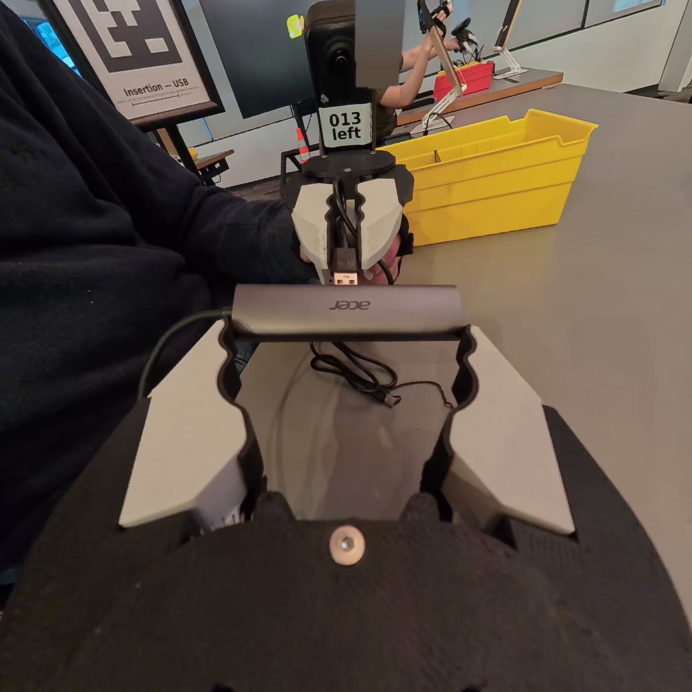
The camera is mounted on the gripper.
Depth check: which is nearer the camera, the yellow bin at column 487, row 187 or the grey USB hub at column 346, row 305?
grey USB hub
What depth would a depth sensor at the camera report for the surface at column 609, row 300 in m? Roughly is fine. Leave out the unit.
0.25
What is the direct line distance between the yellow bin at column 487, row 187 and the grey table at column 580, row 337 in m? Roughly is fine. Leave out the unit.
0.22
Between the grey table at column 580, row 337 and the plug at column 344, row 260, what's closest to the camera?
plug
